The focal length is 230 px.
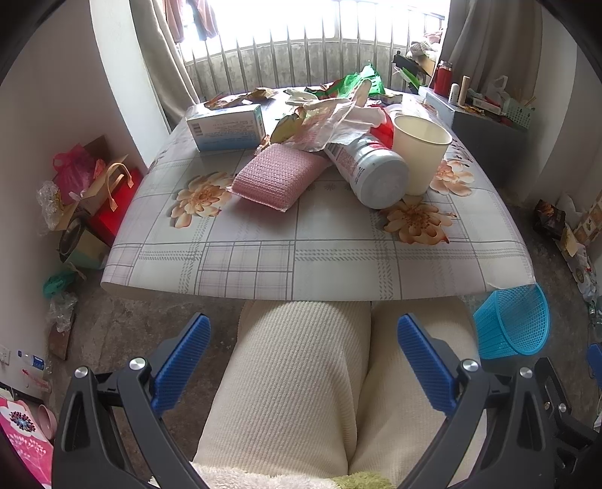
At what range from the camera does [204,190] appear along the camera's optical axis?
0.983ft

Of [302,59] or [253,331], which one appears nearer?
[253,331]

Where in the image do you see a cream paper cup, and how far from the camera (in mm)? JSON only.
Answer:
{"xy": [420, 154], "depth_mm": 206}

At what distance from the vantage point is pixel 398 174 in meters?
0.21

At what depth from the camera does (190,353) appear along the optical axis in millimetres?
85

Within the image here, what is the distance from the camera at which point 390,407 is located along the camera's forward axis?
0.534ft

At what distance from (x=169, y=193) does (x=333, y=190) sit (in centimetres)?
24.4

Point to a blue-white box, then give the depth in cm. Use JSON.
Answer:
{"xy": [226, 128], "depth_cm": 32.3}

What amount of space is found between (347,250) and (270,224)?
87 millimetres

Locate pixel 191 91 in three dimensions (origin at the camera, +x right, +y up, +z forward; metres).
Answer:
(-0.693, 1.021, 1.076)

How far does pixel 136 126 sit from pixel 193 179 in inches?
34.73

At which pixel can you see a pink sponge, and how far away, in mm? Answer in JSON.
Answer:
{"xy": [278, 179], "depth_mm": 245}

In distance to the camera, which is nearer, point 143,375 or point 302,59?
point 143,375

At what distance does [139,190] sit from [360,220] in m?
0.37

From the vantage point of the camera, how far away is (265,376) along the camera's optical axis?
16.9 centimetres

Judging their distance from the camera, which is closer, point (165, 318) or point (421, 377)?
point (421, 377)

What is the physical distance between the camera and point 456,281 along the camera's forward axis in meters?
0.19

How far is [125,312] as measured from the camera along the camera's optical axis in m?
0.70

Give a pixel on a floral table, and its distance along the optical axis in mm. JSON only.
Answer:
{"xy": [263, 256], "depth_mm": 226}

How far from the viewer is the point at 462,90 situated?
645 mm

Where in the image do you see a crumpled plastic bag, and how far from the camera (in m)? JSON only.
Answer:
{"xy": [339, 120], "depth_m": 0.244}

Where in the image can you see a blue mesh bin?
[512, 320]

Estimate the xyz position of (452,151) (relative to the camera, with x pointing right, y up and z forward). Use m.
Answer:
(0.265, 0.178, 0.314)
